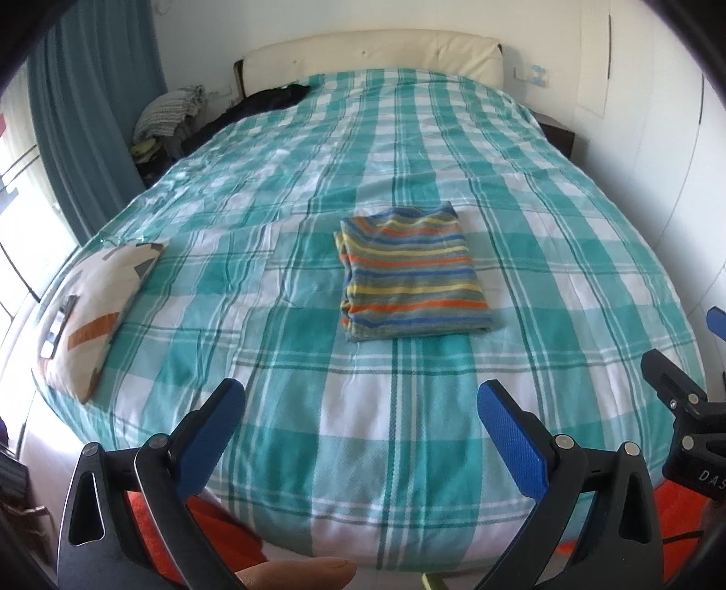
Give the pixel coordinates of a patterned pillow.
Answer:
[95,313]

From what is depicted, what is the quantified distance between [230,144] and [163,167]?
1000 millimetres

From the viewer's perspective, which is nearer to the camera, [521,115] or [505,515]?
[505,515]

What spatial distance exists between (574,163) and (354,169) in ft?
6.058

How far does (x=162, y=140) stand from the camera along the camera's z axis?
148.1 cm

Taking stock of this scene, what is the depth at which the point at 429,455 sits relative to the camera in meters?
0.243

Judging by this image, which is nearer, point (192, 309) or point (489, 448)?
point (489, 448)

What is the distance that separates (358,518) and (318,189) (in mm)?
608

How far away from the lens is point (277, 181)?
0.662 m

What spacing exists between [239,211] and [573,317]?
0.681m

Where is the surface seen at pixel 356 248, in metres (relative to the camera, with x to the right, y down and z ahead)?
(-0.004, -0.080, 0.418)

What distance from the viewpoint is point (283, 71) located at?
1.255 m

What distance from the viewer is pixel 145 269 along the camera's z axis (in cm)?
45.9

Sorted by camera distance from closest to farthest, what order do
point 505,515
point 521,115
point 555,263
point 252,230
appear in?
point 505,515
point 555,263
point 252,230
point 521,115

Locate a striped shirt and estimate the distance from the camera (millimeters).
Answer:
[413, 272], 395 millimeters

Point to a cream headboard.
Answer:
(372, 52)

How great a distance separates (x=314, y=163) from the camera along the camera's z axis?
72.1 cm

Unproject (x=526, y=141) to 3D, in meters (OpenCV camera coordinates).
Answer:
(0.637, -0.609, 0.798)

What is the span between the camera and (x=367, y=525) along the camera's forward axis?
0.687 feet

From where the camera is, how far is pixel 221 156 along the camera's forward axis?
3.206 feet
